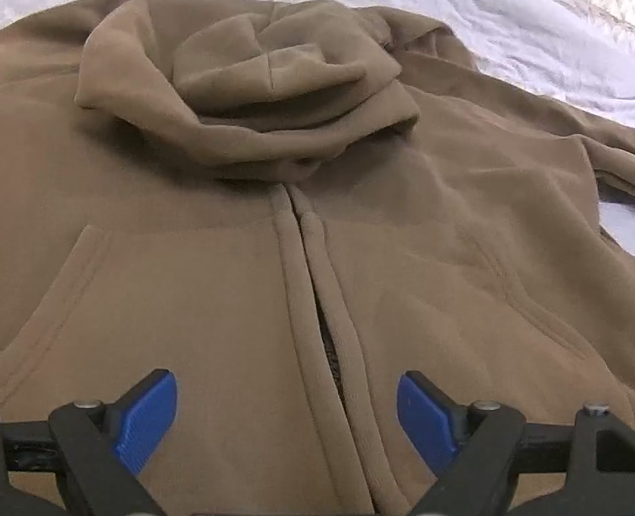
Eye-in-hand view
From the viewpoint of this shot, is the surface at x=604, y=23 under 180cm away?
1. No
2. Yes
2. Yes
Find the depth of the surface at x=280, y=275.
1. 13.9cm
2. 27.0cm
2. 27.0cm
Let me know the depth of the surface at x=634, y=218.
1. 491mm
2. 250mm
1. 491mm
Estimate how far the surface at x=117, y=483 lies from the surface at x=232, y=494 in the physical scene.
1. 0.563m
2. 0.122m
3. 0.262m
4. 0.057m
2. 0.122m
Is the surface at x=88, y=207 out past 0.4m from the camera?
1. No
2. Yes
1. No
